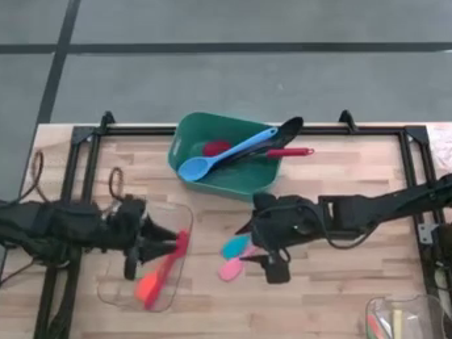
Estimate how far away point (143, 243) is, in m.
0.772
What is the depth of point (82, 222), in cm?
70.9
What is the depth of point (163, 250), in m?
0.811
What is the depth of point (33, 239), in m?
0.770
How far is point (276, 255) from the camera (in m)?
0.847
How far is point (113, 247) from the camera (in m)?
0.797
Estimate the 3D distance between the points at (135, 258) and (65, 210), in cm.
14.5
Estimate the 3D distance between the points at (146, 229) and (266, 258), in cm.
24.8
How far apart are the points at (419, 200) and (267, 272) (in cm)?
31.2
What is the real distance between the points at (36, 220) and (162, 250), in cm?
23.5
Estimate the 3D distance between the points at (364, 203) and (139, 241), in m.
0.418
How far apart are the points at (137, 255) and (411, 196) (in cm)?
48.3
